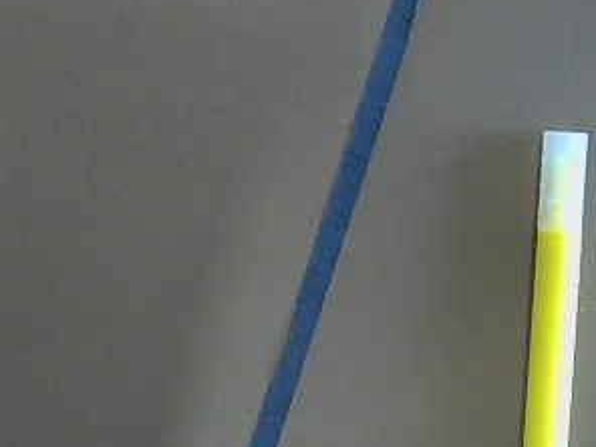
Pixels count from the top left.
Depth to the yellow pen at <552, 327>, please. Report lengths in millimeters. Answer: 335 millimeters.
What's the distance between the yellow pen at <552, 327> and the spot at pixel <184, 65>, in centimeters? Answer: 16.4 centimeters.
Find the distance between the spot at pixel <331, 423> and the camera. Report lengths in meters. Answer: 0.350 meters.
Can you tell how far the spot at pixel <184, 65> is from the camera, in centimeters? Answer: 34.1 centimeters.
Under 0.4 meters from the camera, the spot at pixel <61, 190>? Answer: Yes.
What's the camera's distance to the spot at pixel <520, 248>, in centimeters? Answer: 34.0 centimeters.
